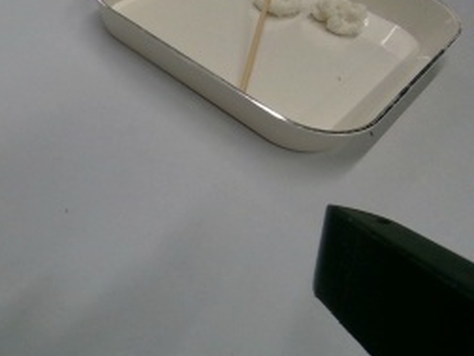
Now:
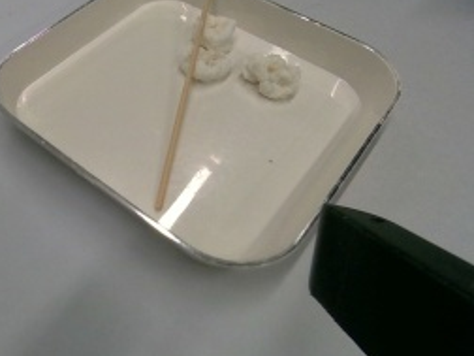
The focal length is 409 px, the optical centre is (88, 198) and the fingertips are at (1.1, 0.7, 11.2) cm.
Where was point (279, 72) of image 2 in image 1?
[347, 9]
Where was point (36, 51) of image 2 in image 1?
out of view
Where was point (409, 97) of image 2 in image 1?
[470, 36]
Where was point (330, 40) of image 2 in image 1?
out of view
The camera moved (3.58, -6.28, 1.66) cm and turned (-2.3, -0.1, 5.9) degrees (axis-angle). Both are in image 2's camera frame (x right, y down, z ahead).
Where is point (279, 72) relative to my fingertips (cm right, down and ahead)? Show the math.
Match in image 1: (347, 9)
Lens distortion: small
Corrected for the turn = (347, 9) rotated by (2.3, 0.1, -5.9) degrees = (331, -38)
Disparity in y = -38 − 72 = -110 px
Pixels from centre = -38 − 198 = -236 px
Depth = (focal length × move down − pixels from centre × move ahead) / disparity = (409 × (-6.28) − (-236) × 1.66) / (-110) = (-2568.52 − (-391.76)) / (-110) = -2176.76 / (-110) = 19.8 cm
Right of the camera = (x − centre x) × depth / focal length = (279 − 88) × 19.8 / 409 = 9.2 cm
Down from the camera = (y − centre y) × depth / focal length = (72 − 198) × 19.8 / 409 = -6.1 cm
Offset = (right, down, depth) − fingertips = (9.2, -6.1, 19.8) − (1.1, 0.7, 11.2) = (8.1, -6.8, 8.6) cm
Would the fingertips close on that exact spot? no
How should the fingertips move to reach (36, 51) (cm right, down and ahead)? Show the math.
Match in image 1: out of view, so can't triangulate
Depth by eye ≈ 20.1 cm
Right of the camera = (x − centre x) × depth / focal length = (36 − 88) × 20.1 / 409 = -2.6 cm
Down from the camera = (y − centre y) × depth / focal length = (51 − 198) × 20.1 / 409 = -7.2 cm
Offset = (right, down, depth) − fingertips = (-2.6, -7.2, 20.1) − (1.1, 0.7, 11.2) = (-3.7, -7.9, 8.9) cm
Would the fingertips close on that exact spot? no
